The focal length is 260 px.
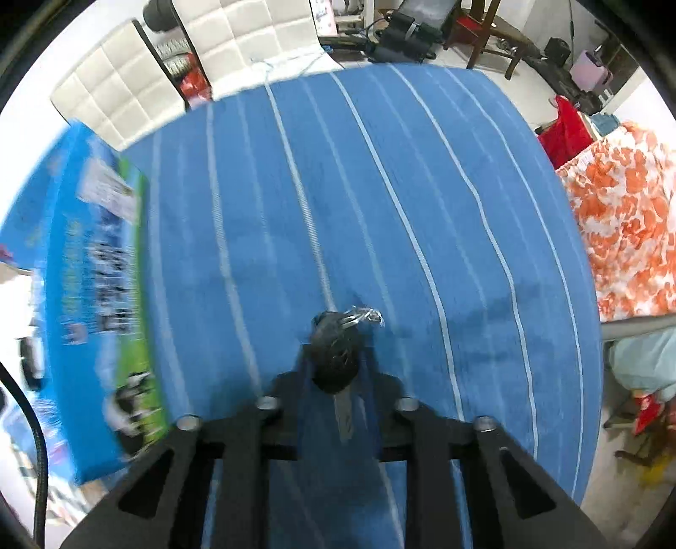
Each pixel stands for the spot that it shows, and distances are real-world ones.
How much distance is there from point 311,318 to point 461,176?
0.518ft

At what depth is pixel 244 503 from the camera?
38 millimetres

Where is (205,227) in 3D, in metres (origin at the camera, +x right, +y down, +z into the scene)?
(-0.099, -0.045, 0.178)

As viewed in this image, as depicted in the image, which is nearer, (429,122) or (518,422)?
(518,422)

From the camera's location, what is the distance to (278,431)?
0.217 ft

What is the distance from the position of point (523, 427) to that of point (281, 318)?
206 millimetres

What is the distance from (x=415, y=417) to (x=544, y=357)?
16.6cm

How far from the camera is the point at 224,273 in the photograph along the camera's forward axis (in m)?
0.173

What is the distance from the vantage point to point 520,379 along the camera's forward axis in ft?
0.496

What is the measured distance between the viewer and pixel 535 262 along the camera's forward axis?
0.536ft

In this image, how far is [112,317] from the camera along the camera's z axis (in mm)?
126

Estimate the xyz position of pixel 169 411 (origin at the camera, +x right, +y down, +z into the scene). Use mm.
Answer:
(-130, 98, 158)

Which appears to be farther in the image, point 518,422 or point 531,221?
point 531,221

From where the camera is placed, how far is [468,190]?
0.571 ft

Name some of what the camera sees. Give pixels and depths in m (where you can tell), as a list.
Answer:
- blue carton (96, 275)
- counter (422, 211): 0.173 m
- black-headed key (335, 359): 0.096 m

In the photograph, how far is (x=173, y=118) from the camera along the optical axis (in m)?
0.201

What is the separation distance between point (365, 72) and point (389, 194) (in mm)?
153
